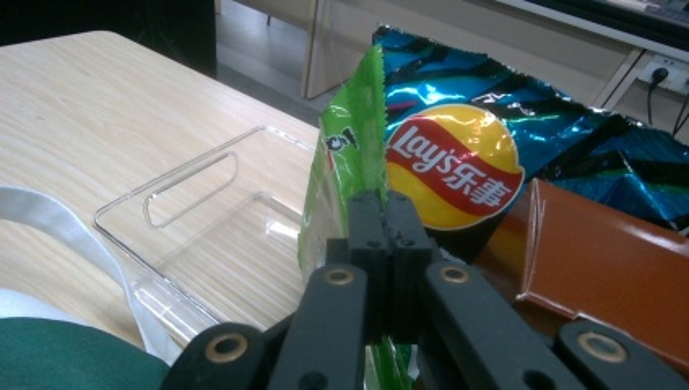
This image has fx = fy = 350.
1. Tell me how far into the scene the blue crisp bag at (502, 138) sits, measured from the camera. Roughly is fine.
15 centimetres.
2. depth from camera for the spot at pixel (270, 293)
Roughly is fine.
28 centimetres.
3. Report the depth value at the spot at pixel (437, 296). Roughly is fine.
7 centimetres.
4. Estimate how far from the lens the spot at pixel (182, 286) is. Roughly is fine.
27 centimetres.
